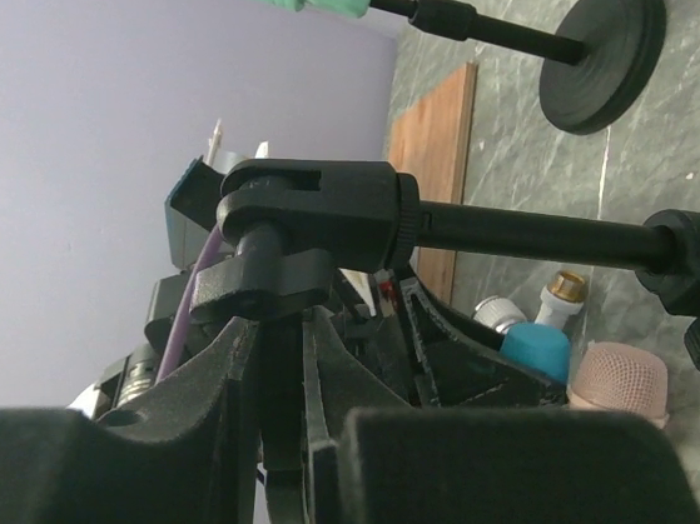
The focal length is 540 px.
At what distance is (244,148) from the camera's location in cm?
86.1

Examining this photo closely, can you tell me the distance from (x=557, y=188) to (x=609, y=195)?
0.189 ft

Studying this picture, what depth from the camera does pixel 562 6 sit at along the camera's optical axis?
0.468 metres

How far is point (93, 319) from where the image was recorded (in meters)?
0.797

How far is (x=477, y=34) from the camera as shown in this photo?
14.89 inches

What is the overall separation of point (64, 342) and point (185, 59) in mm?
476

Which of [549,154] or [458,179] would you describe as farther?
[458,179]

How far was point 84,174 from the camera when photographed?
31.20 inches

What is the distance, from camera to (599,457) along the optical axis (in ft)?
0.110

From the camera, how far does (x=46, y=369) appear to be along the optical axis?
0.778 metres

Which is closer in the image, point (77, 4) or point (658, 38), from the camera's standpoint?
point (658, 38)

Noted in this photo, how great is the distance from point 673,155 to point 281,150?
63.1cm

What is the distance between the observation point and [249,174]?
0.360 feet

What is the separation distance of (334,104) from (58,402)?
63.8cm

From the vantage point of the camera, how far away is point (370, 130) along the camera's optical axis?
0.920m

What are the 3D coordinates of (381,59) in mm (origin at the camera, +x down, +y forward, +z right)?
(-347, 926, 52)

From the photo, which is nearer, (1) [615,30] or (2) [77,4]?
(1) [615,30]

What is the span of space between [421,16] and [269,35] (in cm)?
57.6

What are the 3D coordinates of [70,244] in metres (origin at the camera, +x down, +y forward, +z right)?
(-0.026, 0.787, -0.423)

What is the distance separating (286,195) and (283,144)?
0.798 meters

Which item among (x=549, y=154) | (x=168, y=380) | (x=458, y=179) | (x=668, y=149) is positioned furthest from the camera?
(x=458, y=179)

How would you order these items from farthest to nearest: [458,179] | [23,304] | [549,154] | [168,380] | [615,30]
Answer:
[23,304] → [458,179] → [549,154] → [615,30] → [168,380]

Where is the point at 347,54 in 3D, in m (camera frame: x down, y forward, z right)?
(-0.351, 0.909, -0.006)
